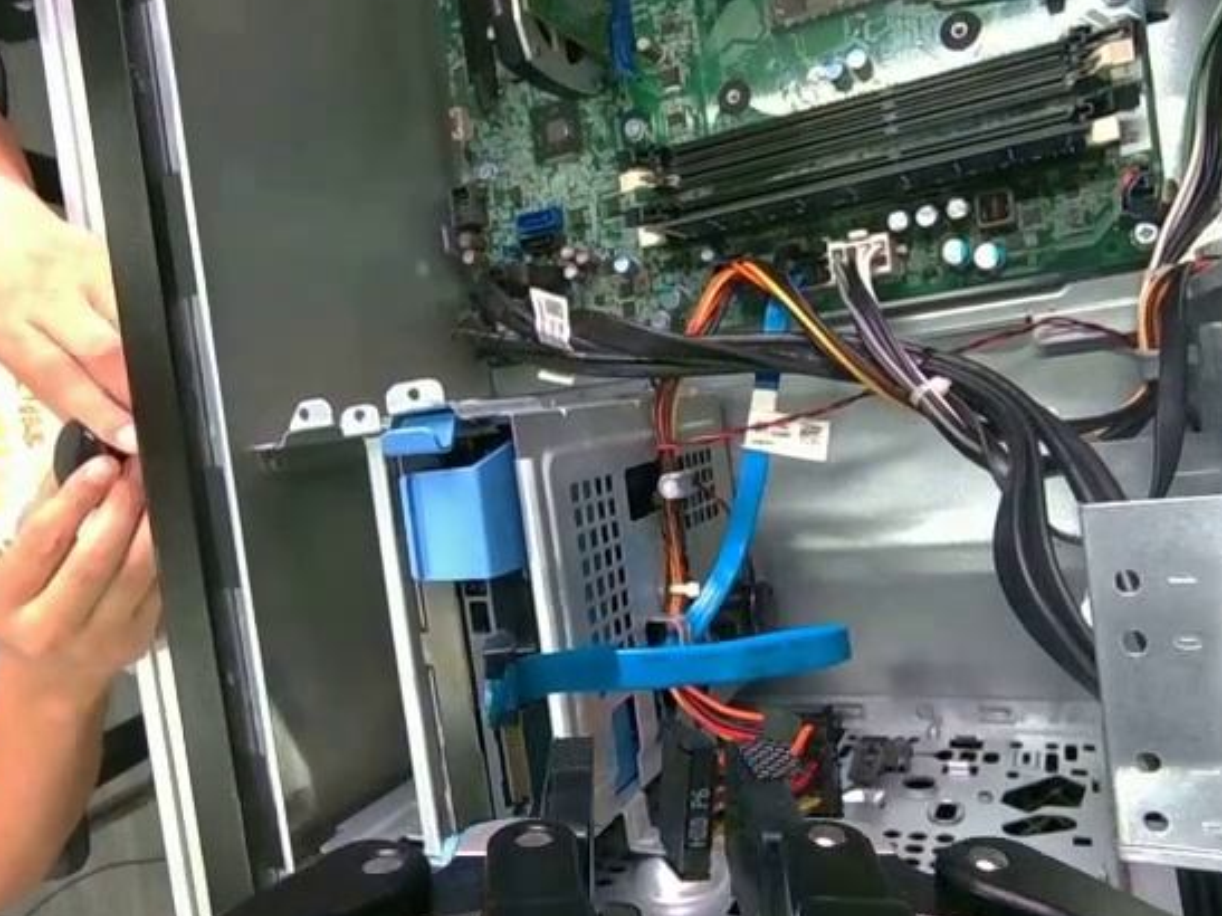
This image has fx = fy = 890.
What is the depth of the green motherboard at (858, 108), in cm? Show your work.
Physical span ≈ 24.4 cm
Endpoints: (454, 108), (1144, 108)
Apparent span = 1144 − 454 = 690 px
Distance = focal length × physical span / apparent span = 890 × 24.4 / 690 = 31.5 cm
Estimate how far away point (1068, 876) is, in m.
0.104
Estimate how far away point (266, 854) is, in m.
0.230
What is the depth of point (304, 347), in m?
0.268
